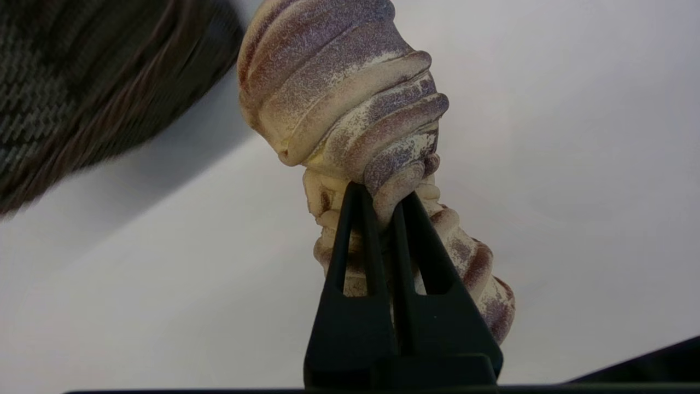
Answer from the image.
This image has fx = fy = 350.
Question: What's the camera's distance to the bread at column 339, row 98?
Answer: About 107mm

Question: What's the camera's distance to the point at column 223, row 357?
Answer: About 296mm

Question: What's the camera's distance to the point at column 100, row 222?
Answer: About 298mm

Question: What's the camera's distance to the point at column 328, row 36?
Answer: About 108mm

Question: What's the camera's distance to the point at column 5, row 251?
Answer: About 322mm

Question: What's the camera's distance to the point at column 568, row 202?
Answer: About 230mm

